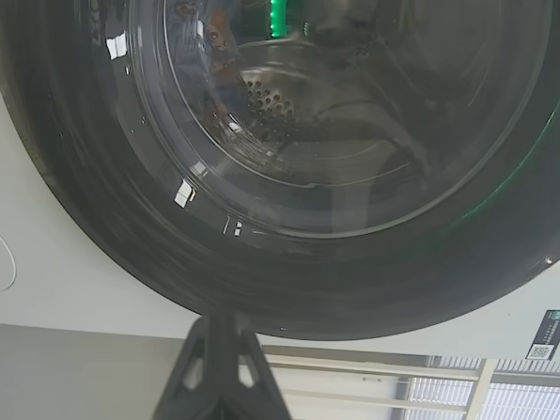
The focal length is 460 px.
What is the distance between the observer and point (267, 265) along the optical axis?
0.381 meters

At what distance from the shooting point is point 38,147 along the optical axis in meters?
0.322

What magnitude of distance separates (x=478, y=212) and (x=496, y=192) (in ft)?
0.060

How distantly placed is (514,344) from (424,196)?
7.38 inches

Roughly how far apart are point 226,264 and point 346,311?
0.105 metres

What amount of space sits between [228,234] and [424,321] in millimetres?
172

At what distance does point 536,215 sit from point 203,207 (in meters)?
0.245

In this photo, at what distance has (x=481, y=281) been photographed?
0.358m

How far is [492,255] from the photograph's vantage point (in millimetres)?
351

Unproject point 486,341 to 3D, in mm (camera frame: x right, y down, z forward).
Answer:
(191, 123, 443)

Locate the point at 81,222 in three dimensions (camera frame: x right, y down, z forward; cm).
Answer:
(-15.9, 0.9, 35.4)

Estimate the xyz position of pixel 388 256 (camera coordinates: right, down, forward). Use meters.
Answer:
(0.084, 0.037, 0.371)

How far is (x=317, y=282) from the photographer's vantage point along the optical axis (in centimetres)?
38.0

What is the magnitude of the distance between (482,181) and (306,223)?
13.2 cm

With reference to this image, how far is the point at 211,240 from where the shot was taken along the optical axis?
379 mm

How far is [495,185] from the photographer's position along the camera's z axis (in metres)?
0.343

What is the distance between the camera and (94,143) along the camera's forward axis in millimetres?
337

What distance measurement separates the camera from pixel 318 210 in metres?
0.391
